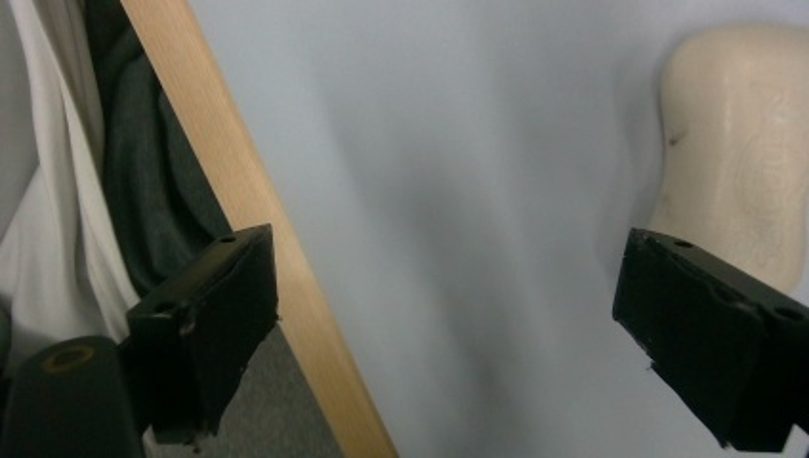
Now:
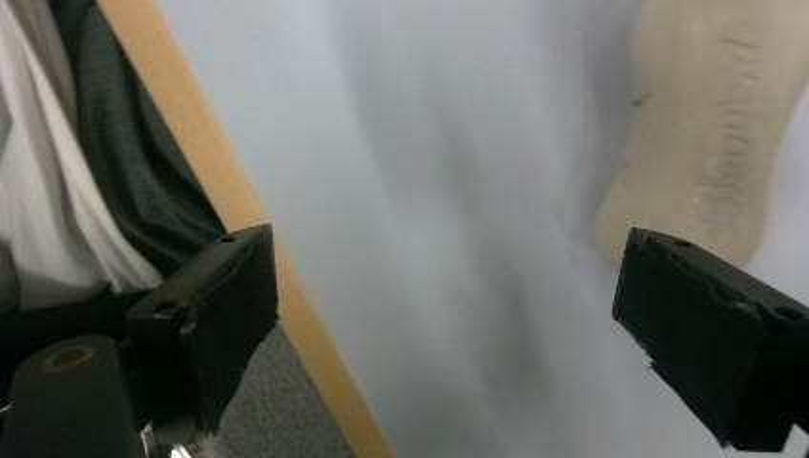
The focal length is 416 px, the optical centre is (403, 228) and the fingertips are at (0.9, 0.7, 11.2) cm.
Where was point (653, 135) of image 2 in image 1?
[693, 170]
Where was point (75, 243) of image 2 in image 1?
[82, 296]
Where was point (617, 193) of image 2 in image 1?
[658, 226]
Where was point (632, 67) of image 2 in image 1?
[665, 109]
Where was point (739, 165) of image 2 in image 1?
[778, 195]
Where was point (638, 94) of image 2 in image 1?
[673, 134]
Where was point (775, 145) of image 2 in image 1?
[807, 178]
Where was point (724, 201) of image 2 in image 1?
[767, 228]
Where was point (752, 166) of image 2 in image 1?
[790, 196]
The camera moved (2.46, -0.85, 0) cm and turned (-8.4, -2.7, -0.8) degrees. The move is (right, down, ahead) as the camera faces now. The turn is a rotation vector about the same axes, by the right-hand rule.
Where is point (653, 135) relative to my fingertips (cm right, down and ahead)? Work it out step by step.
Match in image 1: (693, 170)
Lens distortion: small
Corrected for the turn = (693, 170) rotated by (8.4, 2.7, 0.8) degrees = (735, 107)
Disparity in x = 735 - 653 = 82 px
Pixels from centre = 735 - 403 = 332 px
Depth = (focal length * move right - pixels from centre * move ahead) / disparity = (416 * 2.46 - 332 * 0) / 82 = (1023.36 - 0) / 82 = 1023.36 / 82 = 12.5 cm
Right of the camera = (x - centre x) * depth / focal length = (653 - 403) * 12.5 / 416 = 7.5 cm
Down from the camera = (y - centre y) * depth / focal length = (135 - 228) * 12.5 / 416 = -2.8 cm
Offset = (right, down, depth) - fingertips = (7.5, -2.8, 12.5) - (0.9, 0.7, 11.2) = (6.6, -3.5, 1.3) cm
Between the fingers? no
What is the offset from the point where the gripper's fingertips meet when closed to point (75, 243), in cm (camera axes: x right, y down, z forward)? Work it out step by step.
Match in image 1: (82, 296)
Lens distortion: small
Corrected for the turn = (82, 296) rotated by (8.4, 2.7, 0.8) degrees = (115, 229)
Disparity in x = 115 - 75 = 40 px
Pixels from centre = 115 - 403 = -288 px
Depth = (focal length * move right - pixels from centre * move ahead) / disparity = (416 * 2.46 - (-288) * 0) / 40 = (1023.36 - 0) / 40 = 1023.36 / 40 = 25.6 cm
Right of the camera: about -20.5 cm
Down from the camera: about 0.9 cm
Offset = (right, down, depth) - fingertips = (-20.5, 0.9, 25.6) - (0.9, 0.7, 11.2) = (-21.4, 0.2, 14.4) cm
Between the fingers? no
